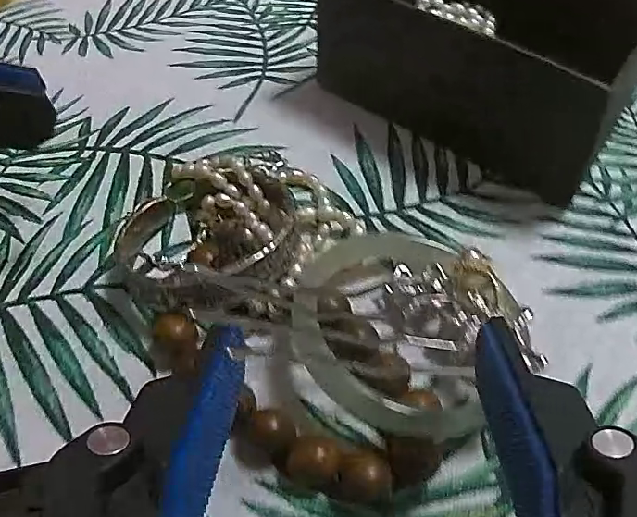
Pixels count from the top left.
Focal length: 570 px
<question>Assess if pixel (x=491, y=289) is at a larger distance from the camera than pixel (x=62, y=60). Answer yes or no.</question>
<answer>No</answer>
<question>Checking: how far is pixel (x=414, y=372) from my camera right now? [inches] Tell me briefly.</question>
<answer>About 6.1 in.</answer>
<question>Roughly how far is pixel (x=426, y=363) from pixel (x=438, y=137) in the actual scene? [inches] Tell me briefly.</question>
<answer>I'd say 4.1 in.</answer>
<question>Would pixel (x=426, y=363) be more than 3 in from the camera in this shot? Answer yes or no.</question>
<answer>Yes</answer>
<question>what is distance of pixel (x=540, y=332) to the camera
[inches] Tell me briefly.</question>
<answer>Somewhere near 6.8 in.</answer>
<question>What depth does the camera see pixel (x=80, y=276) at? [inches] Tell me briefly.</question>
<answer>Somewhere near 7.3 in.</answer>
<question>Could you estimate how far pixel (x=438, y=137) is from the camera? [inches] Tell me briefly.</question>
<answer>8.9 in or so.</answer>
